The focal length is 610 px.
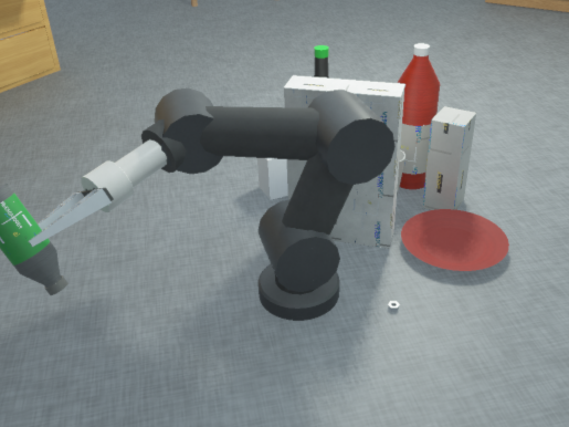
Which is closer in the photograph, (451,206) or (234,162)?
(451,206)

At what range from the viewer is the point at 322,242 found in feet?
3.085

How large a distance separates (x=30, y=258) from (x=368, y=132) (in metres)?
0.502

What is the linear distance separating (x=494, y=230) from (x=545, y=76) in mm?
938

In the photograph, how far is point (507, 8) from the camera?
254.3 centimetres

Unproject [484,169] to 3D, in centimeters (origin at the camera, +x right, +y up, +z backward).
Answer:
(46.8, 10.2, -140.3)

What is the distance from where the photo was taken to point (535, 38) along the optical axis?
219.8 cm

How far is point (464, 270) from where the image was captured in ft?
3.503

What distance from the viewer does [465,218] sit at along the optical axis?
1213 mm

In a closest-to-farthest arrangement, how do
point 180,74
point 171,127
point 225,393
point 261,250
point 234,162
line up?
point 225,393 → point 171,127 → point 261,250 → point 234,162 → point 180,74

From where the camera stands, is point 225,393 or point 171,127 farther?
point 171,127

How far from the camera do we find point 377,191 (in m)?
1.101

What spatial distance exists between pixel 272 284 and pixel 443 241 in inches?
14.26

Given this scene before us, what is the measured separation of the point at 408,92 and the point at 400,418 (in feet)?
2.172

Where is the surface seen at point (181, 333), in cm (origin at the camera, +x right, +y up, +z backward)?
(-16.7, -19.5, -99.4)

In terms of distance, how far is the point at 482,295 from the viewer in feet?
3.413

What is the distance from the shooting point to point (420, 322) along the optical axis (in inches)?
39.08
